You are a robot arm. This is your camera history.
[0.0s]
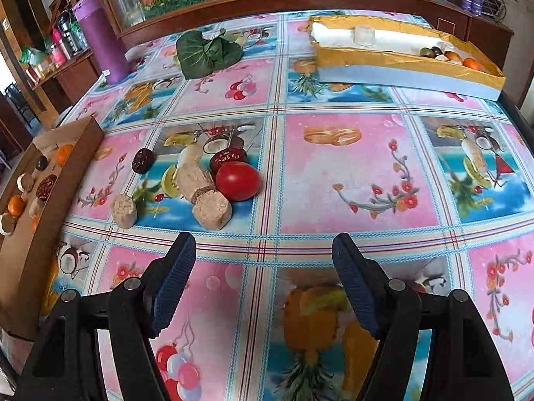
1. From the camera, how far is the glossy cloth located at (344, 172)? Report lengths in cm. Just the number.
18.6
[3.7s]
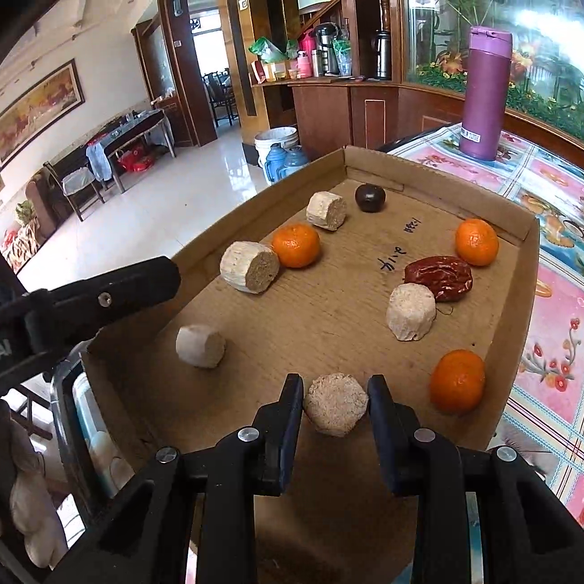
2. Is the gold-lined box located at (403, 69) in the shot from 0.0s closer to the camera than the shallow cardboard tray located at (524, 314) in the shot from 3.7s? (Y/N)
N
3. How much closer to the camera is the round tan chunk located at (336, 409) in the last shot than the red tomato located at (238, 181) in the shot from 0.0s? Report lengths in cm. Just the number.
6.2
